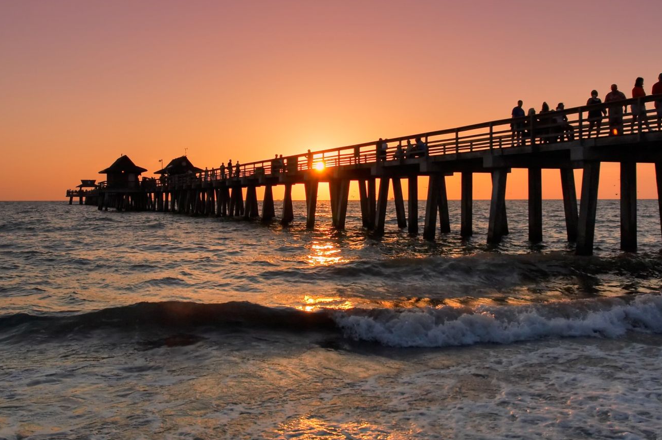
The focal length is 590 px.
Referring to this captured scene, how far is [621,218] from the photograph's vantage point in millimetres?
16580

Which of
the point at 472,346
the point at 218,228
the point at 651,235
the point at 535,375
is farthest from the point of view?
the point at 218,228

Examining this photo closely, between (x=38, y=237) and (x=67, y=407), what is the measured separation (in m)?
25.8

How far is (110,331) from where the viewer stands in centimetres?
864

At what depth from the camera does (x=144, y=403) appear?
5.60 m

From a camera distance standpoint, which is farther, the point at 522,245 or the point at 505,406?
the point at 522,245

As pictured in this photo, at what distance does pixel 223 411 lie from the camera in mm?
5347

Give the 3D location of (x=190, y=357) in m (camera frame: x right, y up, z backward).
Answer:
(-1.73, -1.69, -7.33)

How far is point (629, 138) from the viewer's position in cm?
1428

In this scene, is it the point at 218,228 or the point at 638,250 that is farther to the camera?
the point at 218,228

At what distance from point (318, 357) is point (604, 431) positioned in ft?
11.4

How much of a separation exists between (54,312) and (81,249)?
1311cm

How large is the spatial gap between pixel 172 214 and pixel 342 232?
33055mm

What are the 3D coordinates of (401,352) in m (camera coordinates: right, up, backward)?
(0.88, -1.67, -7.49)

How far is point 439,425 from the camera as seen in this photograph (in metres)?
4.88

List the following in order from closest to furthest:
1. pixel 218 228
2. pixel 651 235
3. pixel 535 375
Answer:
pixel 535 375
pixel 651 235
pixel 218 228

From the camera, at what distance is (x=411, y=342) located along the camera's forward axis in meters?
7.88

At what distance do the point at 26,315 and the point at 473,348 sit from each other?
679 centimetres

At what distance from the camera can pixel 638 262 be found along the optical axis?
14975 millimetres

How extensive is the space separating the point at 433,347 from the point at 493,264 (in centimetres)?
720

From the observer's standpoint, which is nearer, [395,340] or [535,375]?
[535,375]

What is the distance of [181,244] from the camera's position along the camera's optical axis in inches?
940

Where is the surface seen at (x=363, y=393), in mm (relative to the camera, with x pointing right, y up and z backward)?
(321, -1688, -5842)
